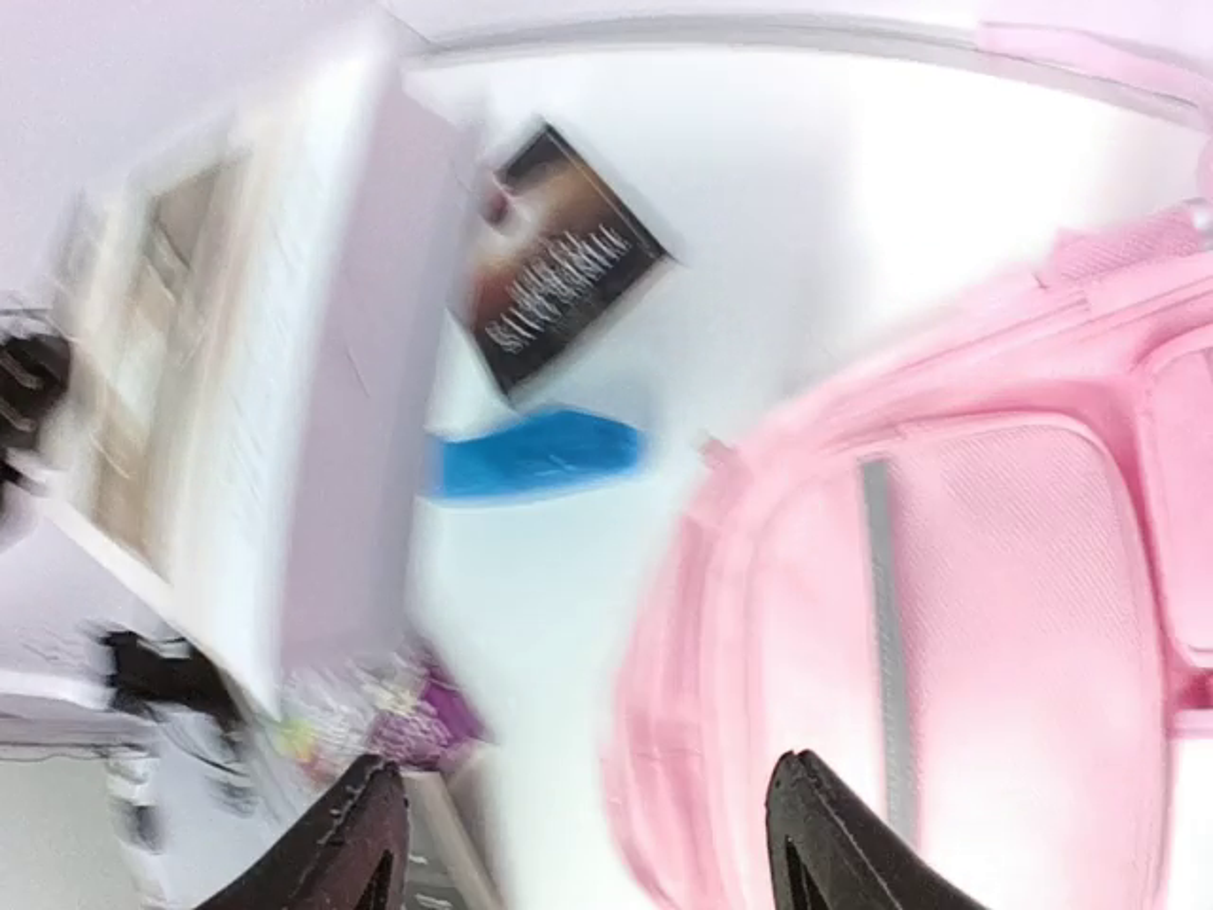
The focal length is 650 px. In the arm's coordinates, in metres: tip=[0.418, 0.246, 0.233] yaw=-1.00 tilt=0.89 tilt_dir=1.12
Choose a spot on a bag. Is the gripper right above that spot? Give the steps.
Bag: pixel (937, 586)
Where the gripper would land: (809, 695)
Offset right in the image ≈ 0.045 m
Offset up in the image ≈ 0.033 m
Image right, in the arm's axes = (cos(yaw), sin(yaw)) = (cos(-1.00), sin(-1.00)) = (0.540, -0.841)
Image up, in the arm's axes = (-sin(yaw), cos(yaw)) = (0.841, 0.540)
Move = offset right * image right + offset up * image up = 0.045 * (0.540, -0.841) + 0.033 * (0.841, 0.540) = (0.052, -0.020) m
Goal = tip + move = (0.418, 0.246) + (0.052, -0.020) = (0.470, 0.226) m
Length of the move = sqrt(0.052^2 + (-0.020)^2) = 0.056 m
Lined up (within 0.02 m)? 0.056 >= 0.02, so no
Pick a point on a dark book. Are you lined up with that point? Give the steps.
Dark book: pixel (561, 251)
Where the gripper would land: (809, 695)
Offset right in the image ≈ -0.172 m
Offset up in the image ≈ 0.279 m
Image right, in the arm's axes = (cos(yaw), sin(yaw)) = (cos(-1.00), sin(-1.00)) = (0.540, -0.841)
Image up, in the arm's axes = (-sin(yaw), cos(yaw)) = (0.841, 0.540)
Move = offset right * image right + offset up * image up = -0.172 * (0.540, -0.841) + 0.279 * (0.841, 0.540) = (0.142, 0.295) m
Goal = tip + move = (0.418, 0.246) + (0.142, 0.295) = (0.560, 0.541) m
Length of the move = sqrt(0.142^2 + 0.295^2) = 0.327 m
Lined up (within 0.02 m)? 0.327 >= 0.02, so no
